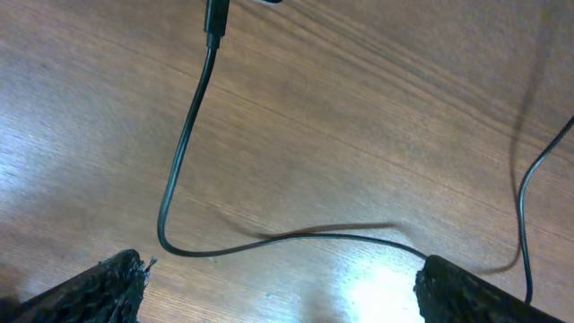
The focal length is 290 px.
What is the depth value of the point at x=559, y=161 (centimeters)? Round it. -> Close to 30 cm.
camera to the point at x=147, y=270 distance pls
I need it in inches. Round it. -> Around 11 in.
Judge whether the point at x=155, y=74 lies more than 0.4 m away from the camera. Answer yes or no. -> no
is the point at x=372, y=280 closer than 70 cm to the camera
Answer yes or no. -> yes
